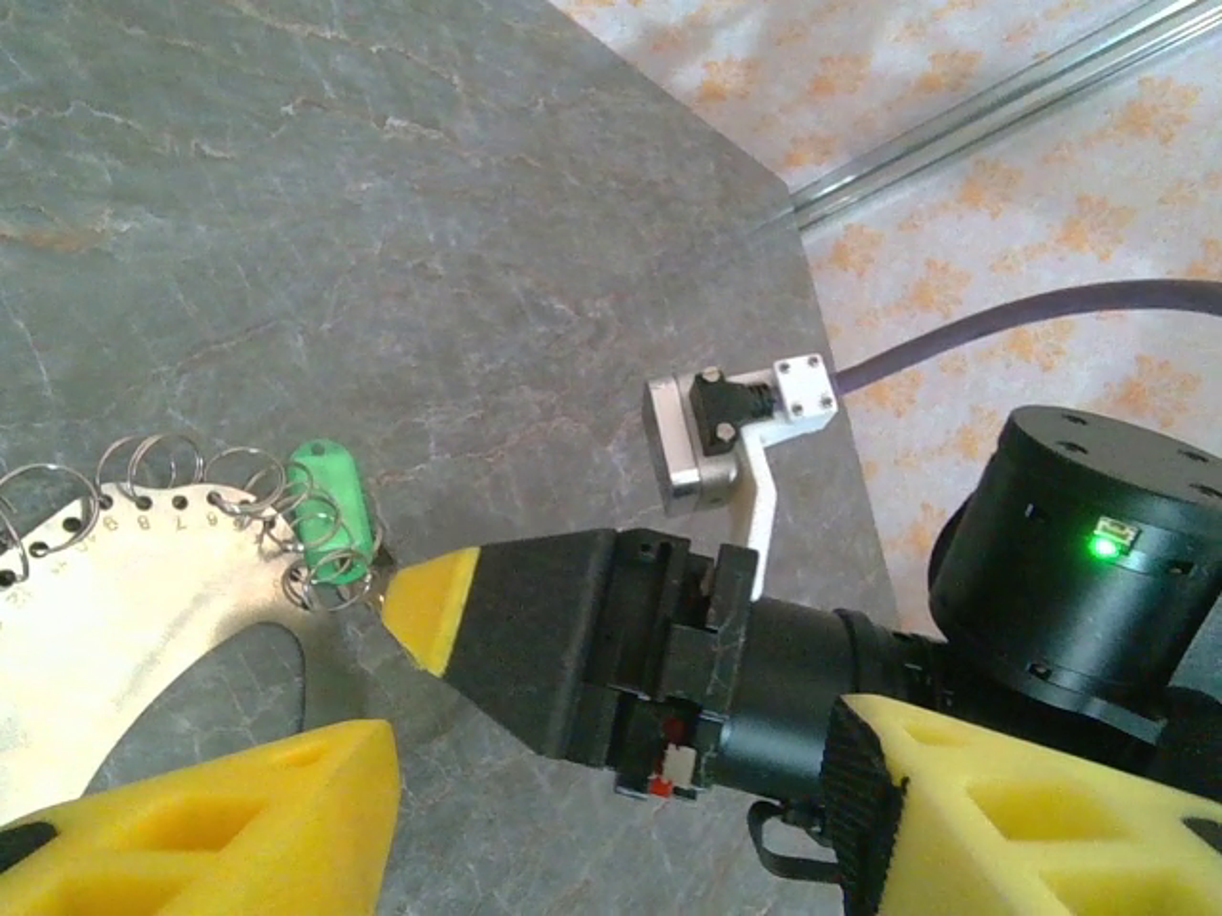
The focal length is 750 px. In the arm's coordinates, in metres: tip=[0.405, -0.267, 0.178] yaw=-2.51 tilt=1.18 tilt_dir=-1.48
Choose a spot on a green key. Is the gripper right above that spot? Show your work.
Green key: at (329, 504)
Where the gripper would land: (111, 785)
Gap right in the image ≈ 0.043 m
Gap up in the image ≈ 0.090 m
Image right, in the arm's axes = (cos(yaw), sin(yaw)) = (cos(-2.51), sin(-2.51)) = (-0.807, -0.590)
Image up, in the arm's axes = (-sin(yaw), cos(yaw)) = (0.590, -0.807)
Move = gap right · image right + gap up · image up = 0.043 · (-0.807, -0.590) + 0.090 · (0.590, -0.807) = (0.018, -0.098) m
Target = tip + move = (0.405, -0.267) + (0.018, -0.098) = (0.423, -0.365) m
Length of the move = √(0.018² + (-0.098)²) = 0.100 m
Lined up (within 0.02 m)? 0.100 ≥ 0.02, so no
